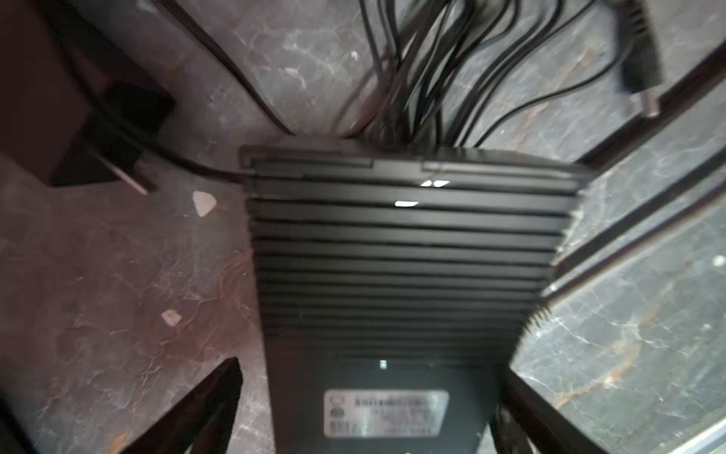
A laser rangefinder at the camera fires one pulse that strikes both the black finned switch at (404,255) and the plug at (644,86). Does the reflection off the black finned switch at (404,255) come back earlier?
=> yes
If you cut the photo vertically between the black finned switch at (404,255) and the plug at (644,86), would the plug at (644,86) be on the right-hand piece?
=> yes
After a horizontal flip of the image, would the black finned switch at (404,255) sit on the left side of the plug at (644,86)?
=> no
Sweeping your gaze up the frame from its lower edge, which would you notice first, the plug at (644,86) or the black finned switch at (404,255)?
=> the black finned switch
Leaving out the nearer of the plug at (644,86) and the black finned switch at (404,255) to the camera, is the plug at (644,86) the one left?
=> yes
